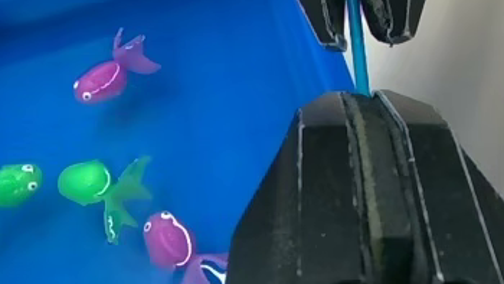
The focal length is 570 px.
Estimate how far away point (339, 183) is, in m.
0.065
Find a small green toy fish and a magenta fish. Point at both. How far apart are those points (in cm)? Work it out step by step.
Small green toy fish: at (85, 183), depth ~ 22.0 cm
Magenta fish: at (169, 241), depth ~ 21.2 cm
Offset across the image ~ 4.1 cm
Depth offset = 22.0 - 21.2 = 0.8 cm
Total distance = sqrt(offset across the image**2 + depth offset**2) = sqrt(4.1**2 + 0.8**2) = 4.2 cm
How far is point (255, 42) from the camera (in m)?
0.263
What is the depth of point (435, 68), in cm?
27.1
